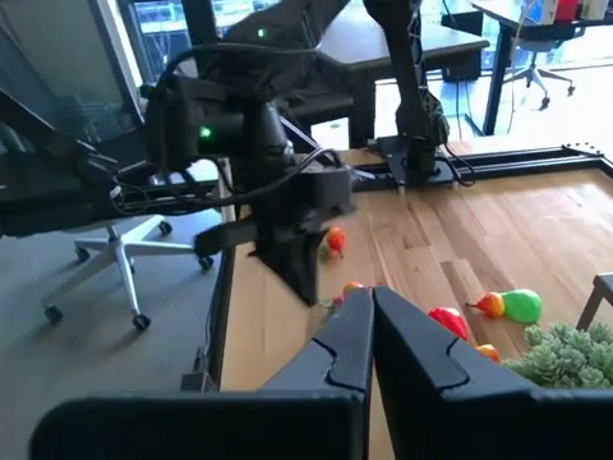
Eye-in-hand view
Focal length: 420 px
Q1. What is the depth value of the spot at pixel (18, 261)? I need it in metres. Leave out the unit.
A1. 2.15

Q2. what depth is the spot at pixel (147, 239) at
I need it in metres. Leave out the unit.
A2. 2.06

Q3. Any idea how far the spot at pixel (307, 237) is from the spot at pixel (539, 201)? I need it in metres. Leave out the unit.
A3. 0.54

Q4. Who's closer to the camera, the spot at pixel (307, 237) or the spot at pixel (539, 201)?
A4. spot at pixel (307, 237)

